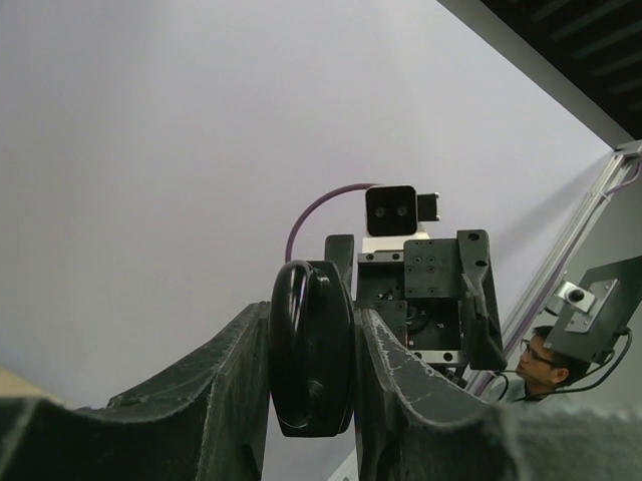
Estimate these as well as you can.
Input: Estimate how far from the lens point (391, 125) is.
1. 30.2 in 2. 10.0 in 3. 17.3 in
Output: 1. 30.2 in
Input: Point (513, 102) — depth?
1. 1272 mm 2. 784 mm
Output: 2. 784 mm
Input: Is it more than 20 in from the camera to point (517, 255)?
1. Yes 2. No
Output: 1. Yes
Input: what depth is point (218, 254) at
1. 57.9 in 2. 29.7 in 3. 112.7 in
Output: 2. 29.7 in
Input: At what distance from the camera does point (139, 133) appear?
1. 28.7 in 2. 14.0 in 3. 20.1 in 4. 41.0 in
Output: 1. 28.7 in
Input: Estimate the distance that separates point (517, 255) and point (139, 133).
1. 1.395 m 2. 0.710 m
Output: 2. 0.710 m
